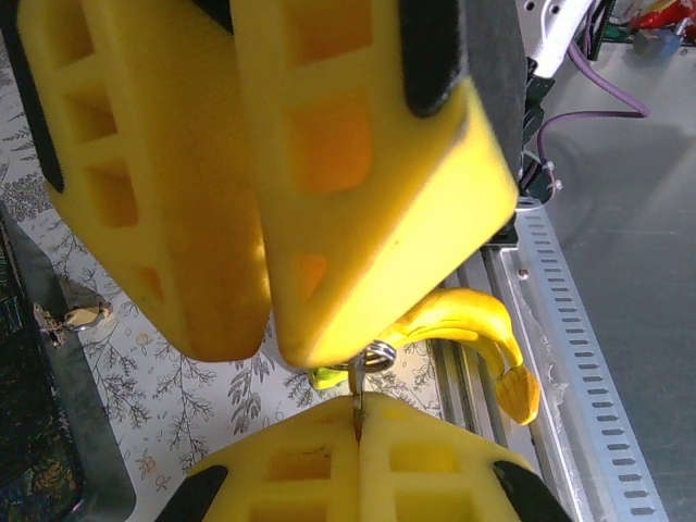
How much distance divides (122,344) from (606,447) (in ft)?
1.296

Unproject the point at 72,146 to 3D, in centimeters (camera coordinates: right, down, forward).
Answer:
(-4.3, -1.8, 6.4)

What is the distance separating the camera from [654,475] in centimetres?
32.6

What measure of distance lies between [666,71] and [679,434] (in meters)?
0.567

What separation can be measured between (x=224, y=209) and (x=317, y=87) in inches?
1.22

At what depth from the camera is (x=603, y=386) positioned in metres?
0.360

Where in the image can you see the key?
(356,394)

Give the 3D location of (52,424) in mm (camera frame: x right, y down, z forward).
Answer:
(-161, 88, 226)

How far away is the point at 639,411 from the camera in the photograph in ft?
1.156

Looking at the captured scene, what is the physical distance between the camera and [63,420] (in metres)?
0.228

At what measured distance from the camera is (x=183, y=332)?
0.202 feet

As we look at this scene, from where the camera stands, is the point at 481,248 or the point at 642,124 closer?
the point at 481,248

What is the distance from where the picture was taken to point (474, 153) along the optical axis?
0.042 meters

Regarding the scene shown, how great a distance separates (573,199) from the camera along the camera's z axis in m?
0.477

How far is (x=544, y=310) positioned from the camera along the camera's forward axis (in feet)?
1.293

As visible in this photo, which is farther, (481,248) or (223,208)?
(481,248)

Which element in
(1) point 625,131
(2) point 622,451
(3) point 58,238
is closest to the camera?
(2) point 622,451

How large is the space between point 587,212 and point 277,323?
49.9cm
